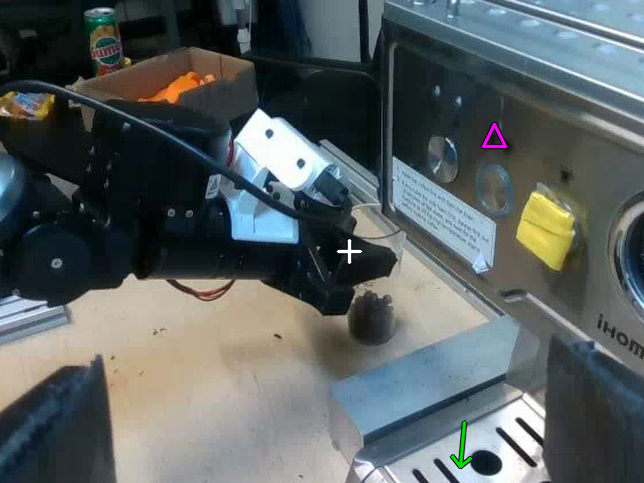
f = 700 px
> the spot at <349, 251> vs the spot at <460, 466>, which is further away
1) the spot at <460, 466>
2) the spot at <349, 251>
2)
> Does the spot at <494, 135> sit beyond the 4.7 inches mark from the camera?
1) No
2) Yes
2)
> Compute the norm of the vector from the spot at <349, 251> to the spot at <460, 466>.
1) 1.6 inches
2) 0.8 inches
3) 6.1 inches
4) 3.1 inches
3)
